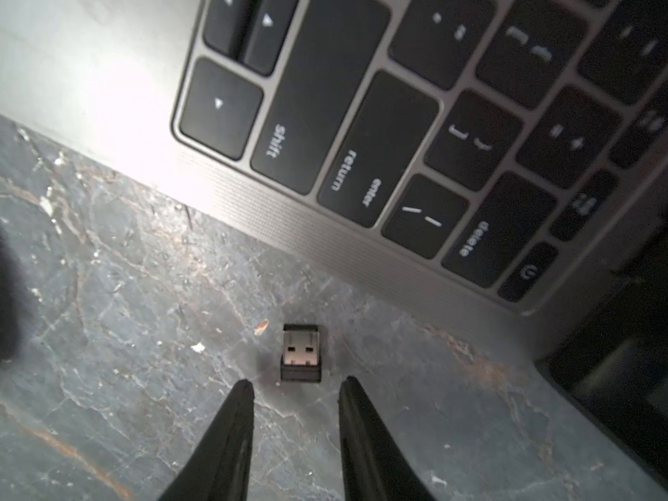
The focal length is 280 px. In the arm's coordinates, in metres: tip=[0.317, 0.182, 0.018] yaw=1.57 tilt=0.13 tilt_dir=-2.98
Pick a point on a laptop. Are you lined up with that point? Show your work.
Laptop: at (109, 86)
Going straight down, the gripper lands at: (298, 380)
Offset right in the image: about -0.050 m
Offset up in the image: about 0.091 m
Image right, in the arm's axes = (cos(yaw), sin(yaw)) = (cos(1.57), sin(1.57)) = (0.001, 1.000)
Image up, in the arm's axes = (-sin(yaw), cos(yaw)) = (-1.000, 0.001)
Move = offset right * image right + offset up * image up = -0.050 * (0.001, 1.000) + 0.091 * (-1.000, 0.001) = (-0.091, -0.050) m
Target = tip + move = (0.317, 0.182) + (-0.091, -0.050) = (0.226, 0.132) m
Length of the move = sqrt((-0.091)^2 + (-0.050)^2) = 0.104 m
Lined up (within 0.02 m)? 0.104 >= 0.02, so no
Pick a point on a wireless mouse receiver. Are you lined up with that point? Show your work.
Wireless mouse receiver: at (301, 353)
Going straight down, the gripper lands at: (298, 380)
Offset right in the image: about 0.001 m
Offset up in the image: about 0.015 m
Image right, in the arm's axes = (cos(yaw), sin(yaw)) = (cos(1.57), sin(1.57)) = (0.001, 1.000)
Image up, in the arm's axes = (-sin(yaw), cos(yaw)) = (-1.000, 0.001)
Move = offset right * image right + offset up * image up = 0.001 * (0.001, 1.000) + 0.015 * (-1.000, 0.001) = (-0.015, 0.001) m
Target = tip + move = (0.317, 0.182) + (-0.015, 0.001) = (0.302, 0.183) m
Length of the move = sqrt((-0.015)^2 + 0.001^2) = 0.015 m
Lined up (within 0.02 m)? 0.015 < 0.02, so yes
